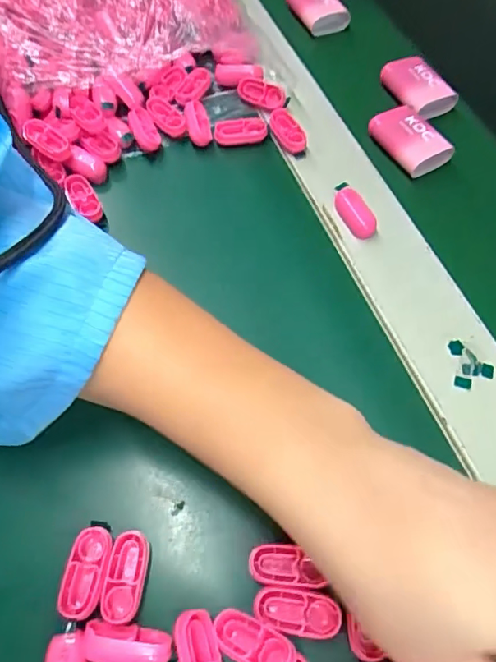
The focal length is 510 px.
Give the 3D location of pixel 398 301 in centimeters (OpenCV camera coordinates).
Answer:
(8.4, -1.7, 28.6)

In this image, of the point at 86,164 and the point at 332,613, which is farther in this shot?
the point at 86,164

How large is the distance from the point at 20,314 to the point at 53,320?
1.3cm

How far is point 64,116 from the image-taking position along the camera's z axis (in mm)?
317

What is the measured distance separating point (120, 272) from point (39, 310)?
0.034 meters

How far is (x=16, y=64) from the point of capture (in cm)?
30.7

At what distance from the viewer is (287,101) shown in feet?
1.127

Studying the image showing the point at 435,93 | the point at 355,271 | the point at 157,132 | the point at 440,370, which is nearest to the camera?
the point at 440,370

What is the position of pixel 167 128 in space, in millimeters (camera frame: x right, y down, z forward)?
(-53, -133, 332)

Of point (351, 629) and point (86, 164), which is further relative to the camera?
point (86, 164)

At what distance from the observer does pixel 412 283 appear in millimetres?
289

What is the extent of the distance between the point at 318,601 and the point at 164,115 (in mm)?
291

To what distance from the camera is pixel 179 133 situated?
33.3cm

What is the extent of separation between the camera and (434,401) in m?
0.258

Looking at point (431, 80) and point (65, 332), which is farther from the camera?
point (431, 80)

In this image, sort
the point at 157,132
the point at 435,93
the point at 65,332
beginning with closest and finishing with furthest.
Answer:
the point at 65,332 → the point at 157,132 → the point at 435,93

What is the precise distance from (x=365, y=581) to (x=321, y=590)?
52 mm

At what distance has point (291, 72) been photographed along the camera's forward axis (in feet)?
1.168

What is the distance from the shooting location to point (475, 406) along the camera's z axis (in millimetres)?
256

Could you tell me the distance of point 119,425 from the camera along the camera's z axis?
27.9cm

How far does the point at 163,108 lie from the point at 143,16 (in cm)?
5.5

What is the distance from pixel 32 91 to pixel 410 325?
26.4 cm

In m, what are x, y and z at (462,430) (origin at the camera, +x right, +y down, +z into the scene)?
(0.104, 0.048, 0.251)
